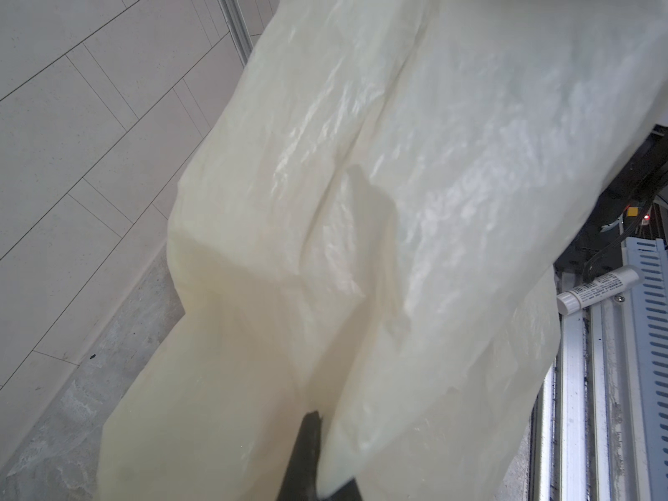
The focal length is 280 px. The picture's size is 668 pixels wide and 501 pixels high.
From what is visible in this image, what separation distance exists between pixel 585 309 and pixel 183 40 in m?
0.88

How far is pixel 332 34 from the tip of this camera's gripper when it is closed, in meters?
0.12

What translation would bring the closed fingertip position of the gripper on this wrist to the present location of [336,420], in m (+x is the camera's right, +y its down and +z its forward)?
(0.008, -0.012, -0.017)

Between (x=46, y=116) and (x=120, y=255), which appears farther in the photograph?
(x=120, y=255)

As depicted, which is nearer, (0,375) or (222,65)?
(0,375)

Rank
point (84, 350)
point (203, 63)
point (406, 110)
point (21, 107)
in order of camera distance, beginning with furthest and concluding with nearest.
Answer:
point (203, 63) > point (84, 350) > point (21, 107) > point (406, 110)

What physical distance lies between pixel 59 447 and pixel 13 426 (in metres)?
0.13

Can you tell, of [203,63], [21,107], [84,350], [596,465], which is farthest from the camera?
[203,63]

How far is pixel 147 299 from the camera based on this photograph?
0.54 meters

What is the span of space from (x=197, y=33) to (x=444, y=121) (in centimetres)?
80.2

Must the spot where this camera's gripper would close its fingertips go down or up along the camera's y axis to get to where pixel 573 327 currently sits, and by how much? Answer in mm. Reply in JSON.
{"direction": "down", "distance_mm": 42}

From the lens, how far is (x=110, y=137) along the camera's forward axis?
0.52 metres

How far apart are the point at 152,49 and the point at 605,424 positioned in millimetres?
915

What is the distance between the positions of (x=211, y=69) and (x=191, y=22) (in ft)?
0.29

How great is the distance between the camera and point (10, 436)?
17.53 inches

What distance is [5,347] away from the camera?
428 mm

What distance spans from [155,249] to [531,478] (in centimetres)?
76.2

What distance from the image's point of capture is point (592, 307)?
40.1 centimetres

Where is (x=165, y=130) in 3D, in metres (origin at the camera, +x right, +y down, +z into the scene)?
(-0.382, -0.252, 0.617)

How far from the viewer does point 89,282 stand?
0.53 metres

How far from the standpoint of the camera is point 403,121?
2.91 inches

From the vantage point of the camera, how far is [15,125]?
0.40 metres

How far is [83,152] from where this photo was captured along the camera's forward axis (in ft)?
1.60

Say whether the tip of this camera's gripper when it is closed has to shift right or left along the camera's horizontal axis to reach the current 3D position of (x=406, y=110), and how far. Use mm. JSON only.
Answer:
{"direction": "right", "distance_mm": 25}

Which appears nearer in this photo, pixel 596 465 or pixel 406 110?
pixel 406 110

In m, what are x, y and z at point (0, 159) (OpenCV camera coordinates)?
(-0.505, -0.129, 0.395)

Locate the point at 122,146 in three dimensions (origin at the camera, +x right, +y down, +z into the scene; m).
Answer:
(-0.425, -0.195, 0.543)
